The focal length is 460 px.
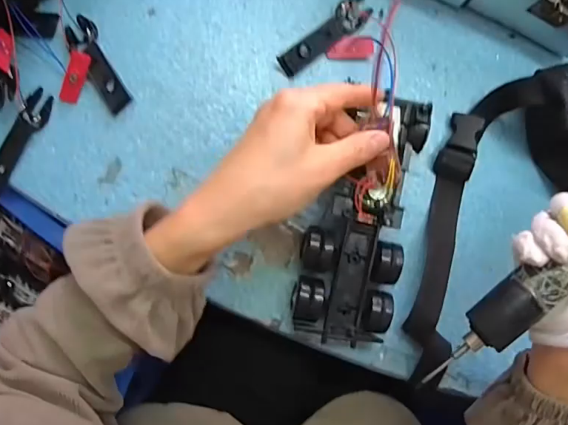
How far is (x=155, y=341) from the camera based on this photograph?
262 millimetres

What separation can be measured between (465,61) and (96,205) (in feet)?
1.101

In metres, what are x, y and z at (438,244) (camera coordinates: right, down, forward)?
(0.119, 0.026, 0.341)

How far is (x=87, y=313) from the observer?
0.831 feet

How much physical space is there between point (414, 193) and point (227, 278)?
165mm

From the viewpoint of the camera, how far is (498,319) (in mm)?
239

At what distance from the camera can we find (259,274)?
1.125 feet

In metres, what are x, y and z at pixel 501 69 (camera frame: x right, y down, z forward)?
(0.198, -0.134, 0.374)

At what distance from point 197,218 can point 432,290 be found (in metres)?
0.186

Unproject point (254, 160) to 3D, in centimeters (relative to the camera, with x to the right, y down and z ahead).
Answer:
(-1.6, -2.8, 24.5)

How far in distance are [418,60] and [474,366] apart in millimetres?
273

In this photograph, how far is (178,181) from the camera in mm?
342

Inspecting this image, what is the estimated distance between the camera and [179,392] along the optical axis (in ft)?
1.328

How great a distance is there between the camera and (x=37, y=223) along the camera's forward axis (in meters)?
0.337

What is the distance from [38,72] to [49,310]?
0.194 metres

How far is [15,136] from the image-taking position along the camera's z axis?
1.049 ft

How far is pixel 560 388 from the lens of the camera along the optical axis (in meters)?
0.249
